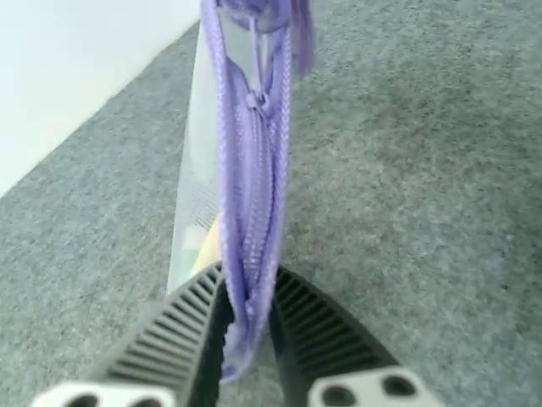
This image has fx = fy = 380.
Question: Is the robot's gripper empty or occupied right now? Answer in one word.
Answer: Occupied

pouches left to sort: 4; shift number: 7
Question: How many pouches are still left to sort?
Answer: 4 pouches

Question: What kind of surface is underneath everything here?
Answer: It is a speckled grey surface.

Question: Can you estimate how far pixel [174, 337] is from the lilac zipper seen at [255, 195], in centimetres?
Answer: 4.5 centimetres

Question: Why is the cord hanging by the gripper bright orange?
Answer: It isn't orange; it's purple.

Question: Which is farther from the spot the photo was taken from, the lilac zipper seen at [255, 195] or pixel [174, 337]?
Answer: The lilac zipper seen at [255, 195]

Question: depth from camera for pixel [508, 380]
Use centimetres.
Answer: 20.1 centimetres

Question: What's the camera's distance to pixel [354, 141], in centimetres?
Answer: 33.0 centimetres

